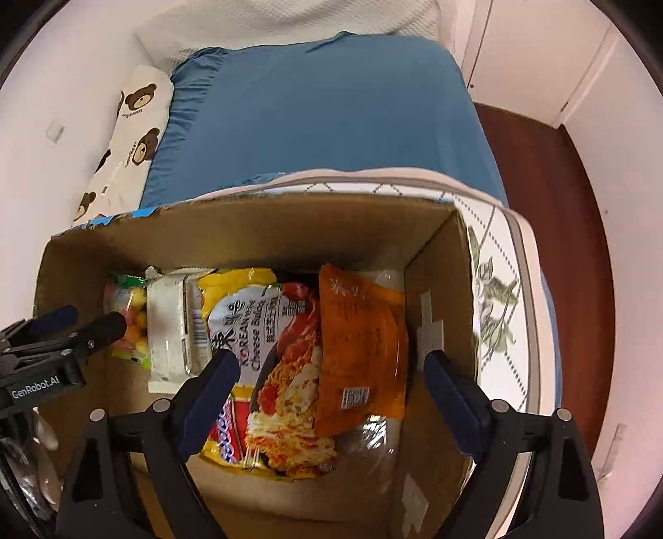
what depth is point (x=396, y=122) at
0.581 m.
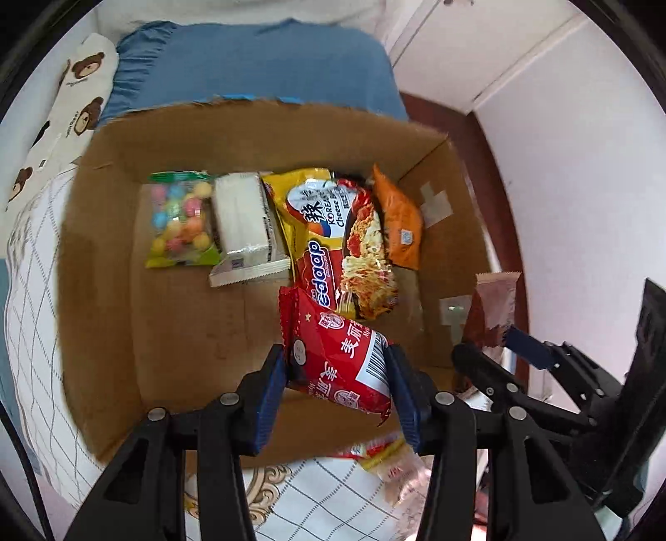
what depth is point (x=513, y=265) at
1.432 m.
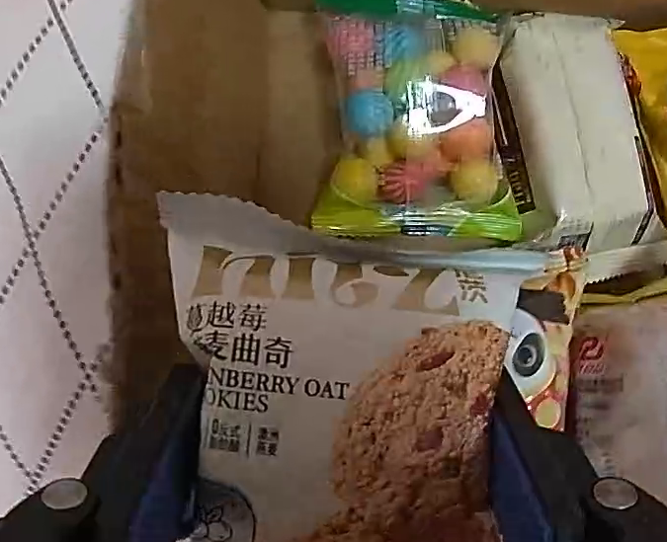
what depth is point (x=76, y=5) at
0.228 m.
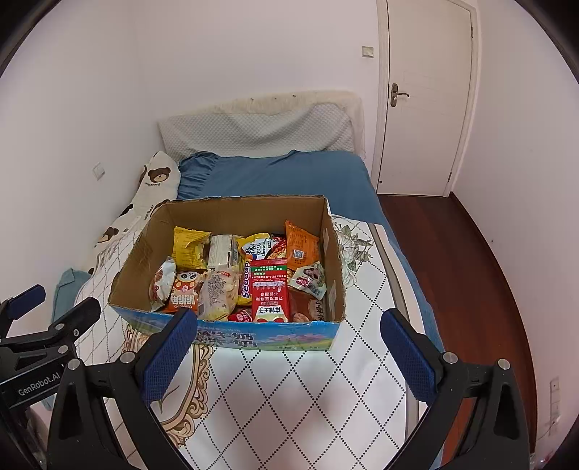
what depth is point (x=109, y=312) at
0.343 m.
